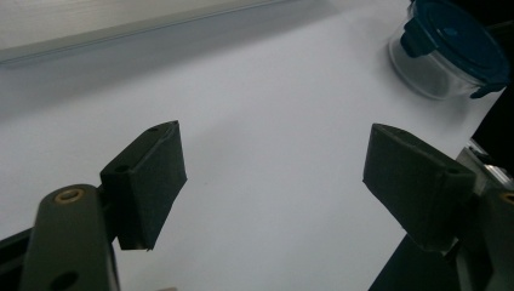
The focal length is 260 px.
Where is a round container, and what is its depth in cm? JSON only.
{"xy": [449, 60], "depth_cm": 30.0}
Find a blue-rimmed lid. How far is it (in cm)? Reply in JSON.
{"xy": [443, 29], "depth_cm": 31.8}
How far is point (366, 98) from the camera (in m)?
0.319
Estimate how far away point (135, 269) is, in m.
0.158
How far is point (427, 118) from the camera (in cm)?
34.7
